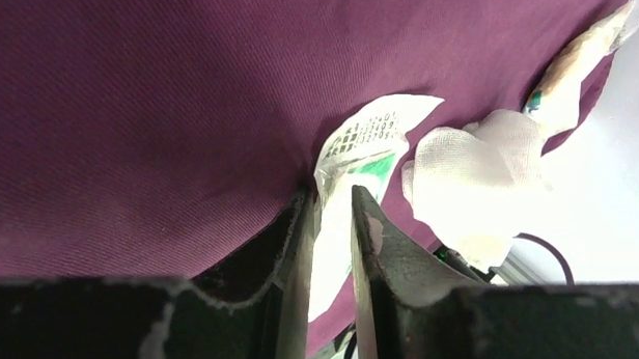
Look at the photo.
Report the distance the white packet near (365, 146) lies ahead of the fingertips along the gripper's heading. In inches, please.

~0.5 inches

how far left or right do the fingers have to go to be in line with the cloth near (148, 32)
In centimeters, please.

2.6 centimeters left

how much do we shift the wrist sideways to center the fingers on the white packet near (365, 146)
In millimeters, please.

12 millimeters right

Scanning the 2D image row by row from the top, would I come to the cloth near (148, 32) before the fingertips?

yes

